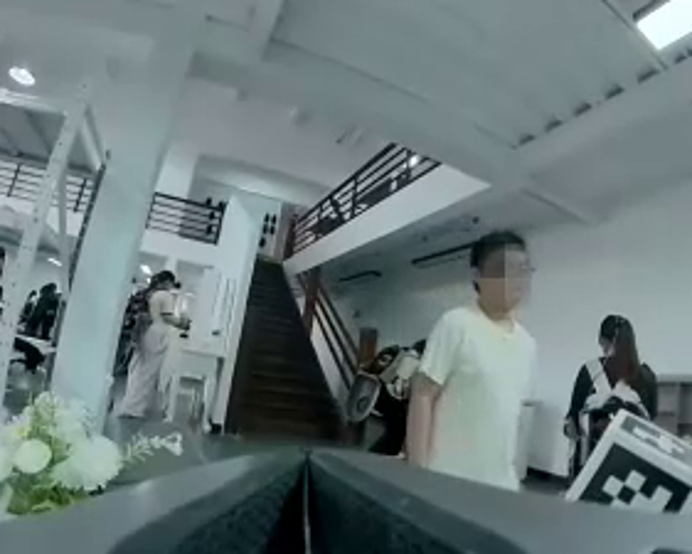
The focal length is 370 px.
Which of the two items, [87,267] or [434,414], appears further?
[87,267]

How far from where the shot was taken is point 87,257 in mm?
1289

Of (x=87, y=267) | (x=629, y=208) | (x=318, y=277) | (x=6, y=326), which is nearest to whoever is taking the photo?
(x=6, y=326)

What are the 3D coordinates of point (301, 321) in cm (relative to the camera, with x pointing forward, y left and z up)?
(450.8, 53.9, -55.0)

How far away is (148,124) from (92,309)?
866 mm

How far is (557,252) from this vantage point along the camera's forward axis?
10.799ft

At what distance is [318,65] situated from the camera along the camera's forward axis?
1880mm

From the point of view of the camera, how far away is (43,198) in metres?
0.887

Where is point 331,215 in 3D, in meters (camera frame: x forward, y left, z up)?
(4.914, 0.191, 0.824)

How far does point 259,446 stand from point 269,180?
3.746 meters

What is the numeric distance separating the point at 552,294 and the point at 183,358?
350.0 cm

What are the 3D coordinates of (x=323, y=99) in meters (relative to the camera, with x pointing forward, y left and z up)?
(1.935, 0.108, 0.987)

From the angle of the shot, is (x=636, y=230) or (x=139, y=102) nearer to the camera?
(x=139, y=102)

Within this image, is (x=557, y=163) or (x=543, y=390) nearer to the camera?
(x=557, y=163)

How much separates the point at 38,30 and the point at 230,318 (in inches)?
106.43

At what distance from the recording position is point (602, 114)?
6.279 ft

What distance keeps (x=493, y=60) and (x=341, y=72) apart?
83.9cm

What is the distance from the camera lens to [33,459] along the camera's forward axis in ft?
0.926

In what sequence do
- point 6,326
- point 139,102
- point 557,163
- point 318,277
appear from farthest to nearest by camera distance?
point 318,277, point 557,163, point 139,102, point 6,326

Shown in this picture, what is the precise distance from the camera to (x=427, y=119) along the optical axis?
7.114 ft

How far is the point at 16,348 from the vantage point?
94.1 cm

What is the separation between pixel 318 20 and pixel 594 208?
271.2 centimetres

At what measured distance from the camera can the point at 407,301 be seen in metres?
4.678
